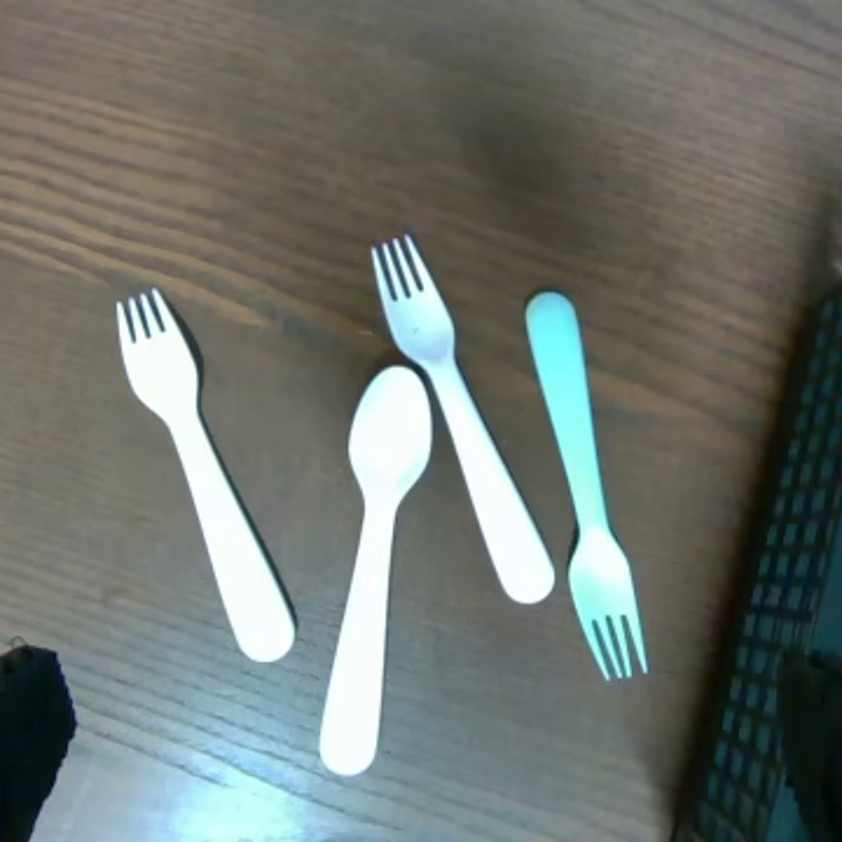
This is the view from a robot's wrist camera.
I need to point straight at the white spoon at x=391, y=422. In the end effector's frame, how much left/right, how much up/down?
left: 0.3 in / down: 2.6 in

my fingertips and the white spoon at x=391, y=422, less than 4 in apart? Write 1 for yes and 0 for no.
0

